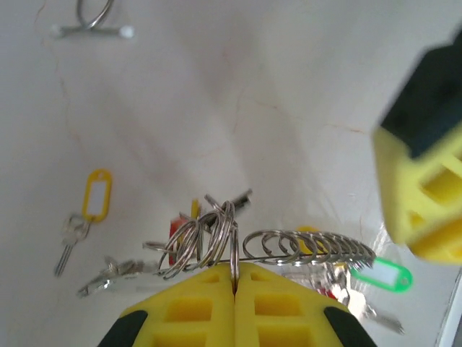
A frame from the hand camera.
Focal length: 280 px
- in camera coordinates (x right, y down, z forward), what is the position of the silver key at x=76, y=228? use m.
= -0.136, 0.048, 0.247
